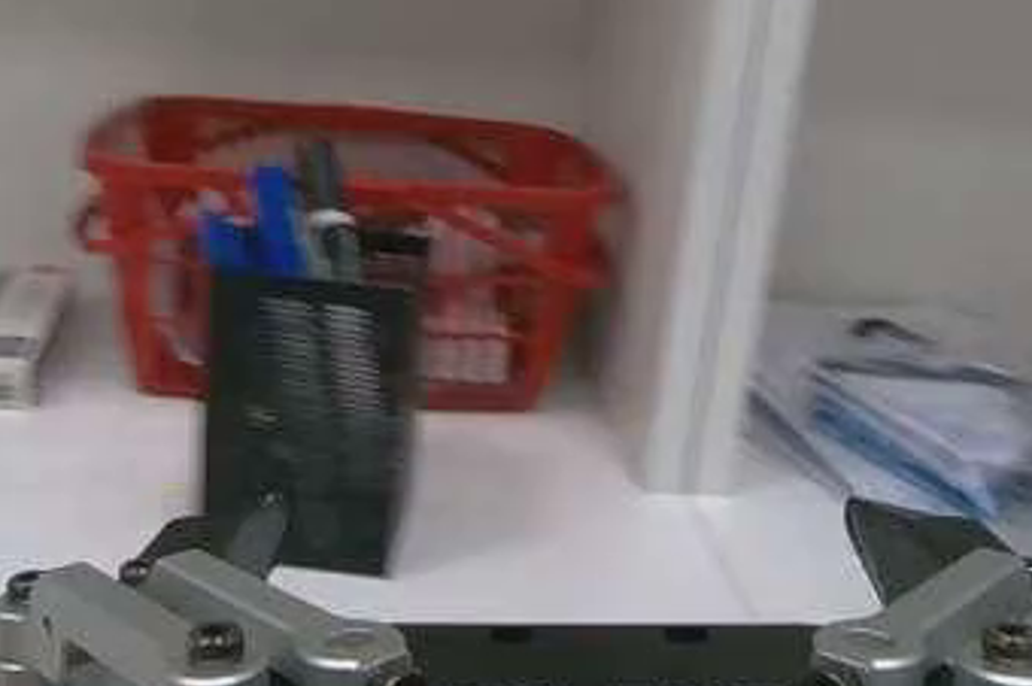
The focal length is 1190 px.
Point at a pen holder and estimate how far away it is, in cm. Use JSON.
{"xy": [314, 359], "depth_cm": 40.5}
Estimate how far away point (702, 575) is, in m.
0.451
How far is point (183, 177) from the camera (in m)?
0.504
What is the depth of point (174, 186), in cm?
50.6
